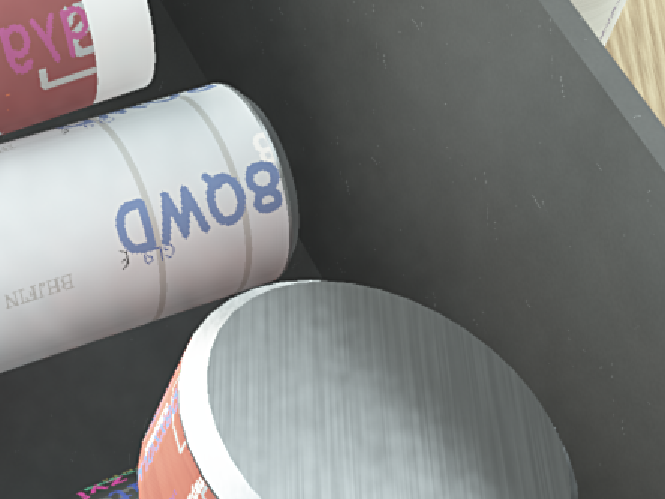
In terms of distance from the camera, does the surface at x=337, y=273 exceed the surface at x=626, y=282? Reply YES or NO. YES
Out of the can @ x=354, y=477 and the surface at x=571, y=364, which one is the farther away? The surface at x=571, y=364, it's more distant.
camera to the surface at x=483, y=357 distance pls It's roughly 13.0 in from the lens.
Is the camera closer to the surface at x=661, y=87 than to the surface at x=628, y=141? Reply YES or NO. NO
